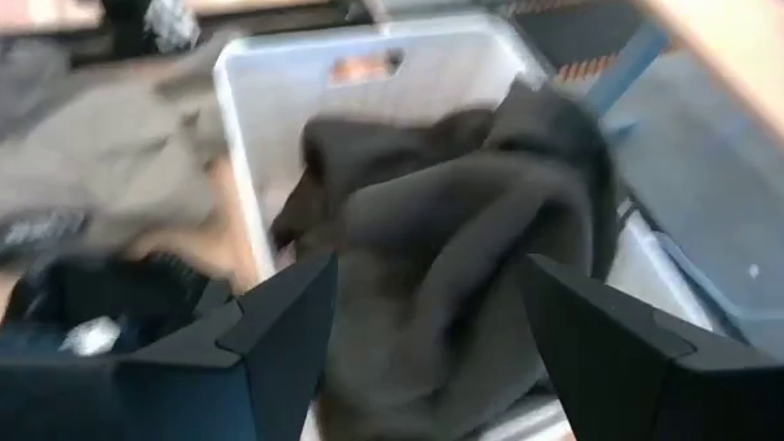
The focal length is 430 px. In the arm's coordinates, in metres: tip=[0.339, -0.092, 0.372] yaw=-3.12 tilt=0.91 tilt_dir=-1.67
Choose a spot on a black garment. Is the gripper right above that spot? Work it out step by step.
Black garment: pixel (434, 204)
Going straight down, the gripper lands at: (350, 407)
Offset right in the picture ≈ 0.034 m
Offset up in the picture ≈ 0.097 m
Picture right, in the arm's axes = (cos(yaw), sin(yaw)) = (cos(-3.12), sin(-3.12)) = (-1.000, -0.022)
Picture up, in the arm's axes = (-sin(yaw), cos(yaw)) = (0.022, -1.000)
Move = offset right × picture right + offset up × picture up = 0.034 × (-1.000, -0.022) + 0.097 × (0.022, -1.000) = (-0.032, -0.098) m
New position = tip + move = (0.339, -0.092) + (-0.032, -0.098) = (0.307, -0.190) m
Distance to move = √((-0.032)² + (-0.098)²) = 0.103 m
Lined up (within 0.02 m)? 0.103 ≥ 0.02, so no
